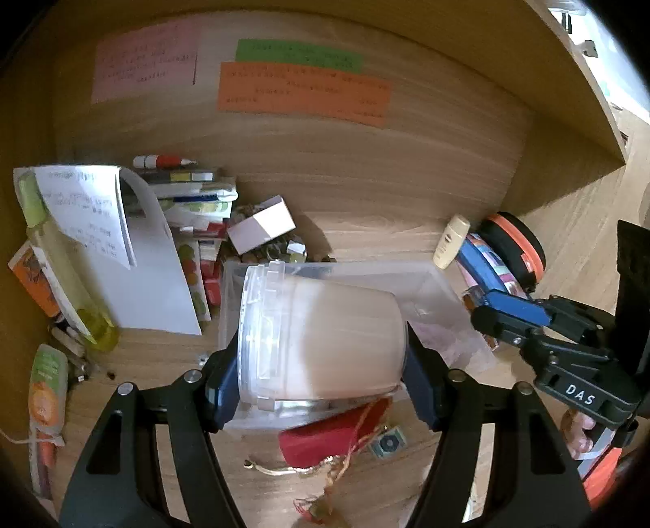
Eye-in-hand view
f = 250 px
Tell me if the surface at (231, 310) is nearer to the camera than 350 millimeters.
Yes.
Tell me if the surface at (224, 293) is nearer to the camera than 100 millimeters.
No.
Tell me if the surface at (353, 441) is nearer to the camera than 110 millimeters.
No.
Tell me if the surface at (346, 193) is nearer to the camera than 100 millimeters.
No.
Tell me if the surface at (344, 294) is nearer to the camera than 200 millimeters.
Yes.
Tell me if the surface at (447, 333) is nearer to the camera than 100 millimeters.
No.
distance camera the surface at (245, 197)
Use mm. Tell me briefly.
Depth: 305 millimeters.
